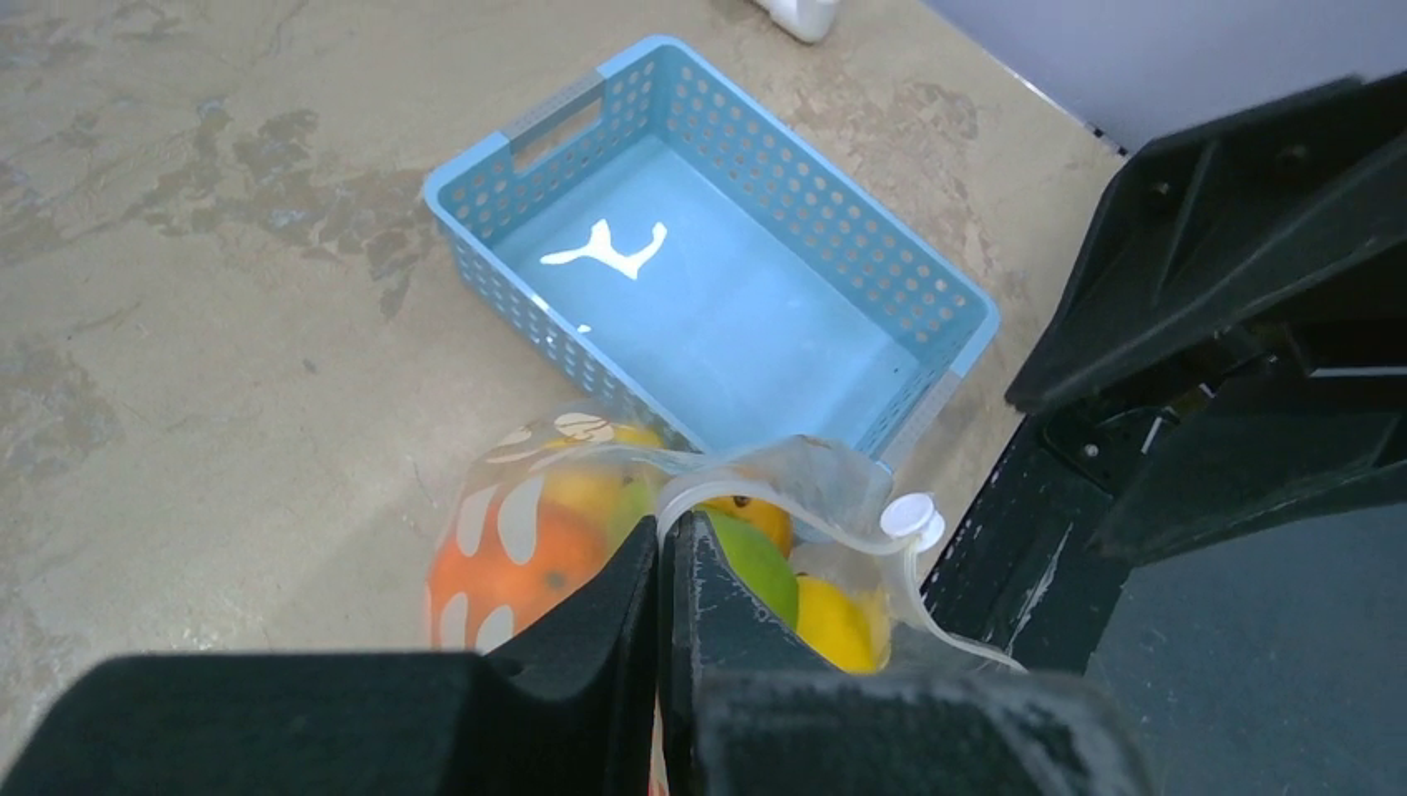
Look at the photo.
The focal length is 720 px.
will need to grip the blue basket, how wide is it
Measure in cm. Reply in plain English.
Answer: The width across the blue basket works out to 29.6 cm.
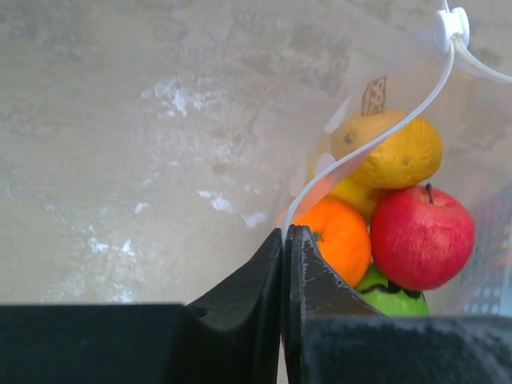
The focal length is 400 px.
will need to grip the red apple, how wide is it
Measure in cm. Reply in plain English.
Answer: The width across the red apple works out to 7.1 cm.
